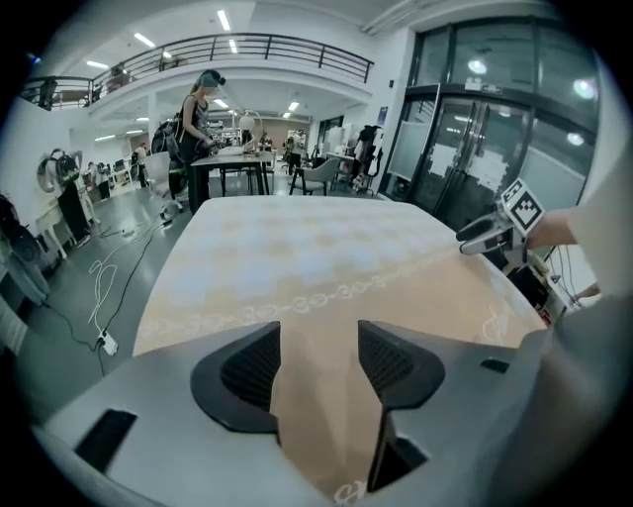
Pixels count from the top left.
Query: What is the depth value of the point at (287,378)?
Result: It's about 9.5 centimetres away.
Query: Depth reading at the point at (234,313)?
Result: It's about 12.7 centimetres away.
Query: Compute the depth of the point at (335,119) in camera coordinates.
Result: That's 435.6 centimetres.
Query: 9.3 centimetres: is the point at (320,341) farther than that from the camera?
Result: Yes
Query: Tell me how far into the scene the point at (301,351) sits, measured from the camera.
Result: It's roughly 11.5 centimetres from the lens.
